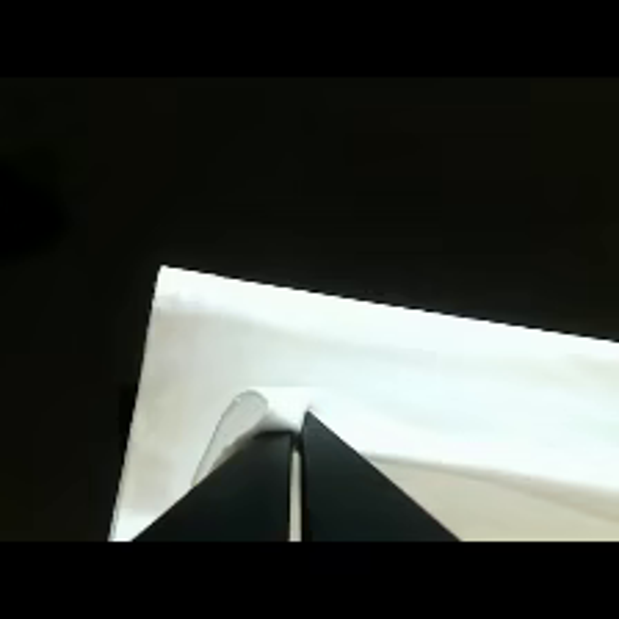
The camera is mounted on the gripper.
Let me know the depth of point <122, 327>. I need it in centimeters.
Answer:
24.9 cm
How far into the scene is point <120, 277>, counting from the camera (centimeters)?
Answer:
24.9 cm
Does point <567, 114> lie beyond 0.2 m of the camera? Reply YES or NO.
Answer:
YES
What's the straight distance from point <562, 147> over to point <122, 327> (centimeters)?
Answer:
18.4 cm
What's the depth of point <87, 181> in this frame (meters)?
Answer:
0.247 m
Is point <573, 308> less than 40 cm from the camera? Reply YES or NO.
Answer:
YES
